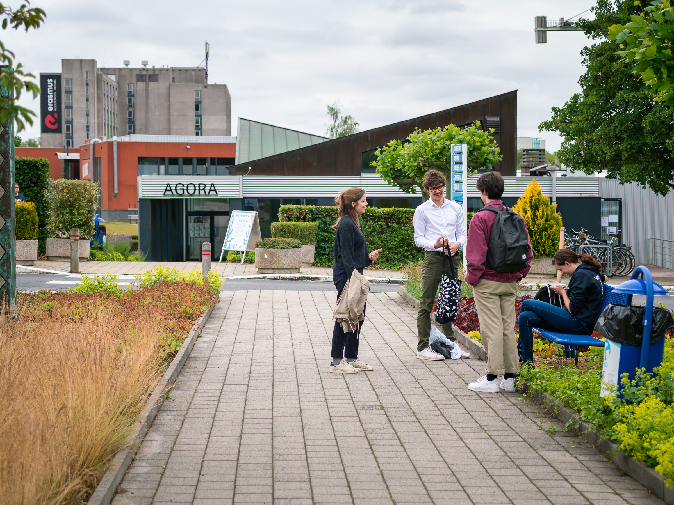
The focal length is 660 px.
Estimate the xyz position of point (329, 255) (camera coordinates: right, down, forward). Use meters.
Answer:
(-0.25, 0.11, 22.40)

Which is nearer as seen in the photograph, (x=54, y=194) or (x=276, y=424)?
(x=276, y=424)

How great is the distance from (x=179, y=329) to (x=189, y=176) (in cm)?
2078

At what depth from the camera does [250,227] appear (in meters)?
22.5

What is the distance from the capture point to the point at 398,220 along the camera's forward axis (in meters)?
22.0

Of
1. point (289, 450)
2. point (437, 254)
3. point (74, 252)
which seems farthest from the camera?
point (74, 252)

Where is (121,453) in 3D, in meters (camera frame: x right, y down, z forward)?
(-1.33, 1.24, 4.04)

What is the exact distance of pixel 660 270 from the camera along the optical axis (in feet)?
77.3

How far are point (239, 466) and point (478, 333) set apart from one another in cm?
461

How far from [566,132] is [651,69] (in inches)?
702

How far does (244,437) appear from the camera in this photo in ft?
15.4

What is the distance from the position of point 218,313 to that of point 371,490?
7212 millimetres

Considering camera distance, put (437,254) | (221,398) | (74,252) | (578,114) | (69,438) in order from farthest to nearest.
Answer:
1. (578,114)
2. (74,252)
3. (437,254)
4. (221,398)
5. (69,438)

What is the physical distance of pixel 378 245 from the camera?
2191 centimetres

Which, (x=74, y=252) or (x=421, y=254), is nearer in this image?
(x=74, y=252)

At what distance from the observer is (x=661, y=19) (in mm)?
4597

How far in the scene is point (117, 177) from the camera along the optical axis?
62.4 metres

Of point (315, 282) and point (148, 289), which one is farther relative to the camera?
point (315, 282)

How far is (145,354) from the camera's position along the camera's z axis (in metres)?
5.63

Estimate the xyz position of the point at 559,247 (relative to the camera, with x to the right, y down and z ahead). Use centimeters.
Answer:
(650, -16, 1936)

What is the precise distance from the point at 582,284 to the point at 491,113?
2283 cm

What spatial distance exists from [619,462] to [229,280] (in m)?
13.6

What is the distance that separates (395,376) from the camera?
660 centimetres
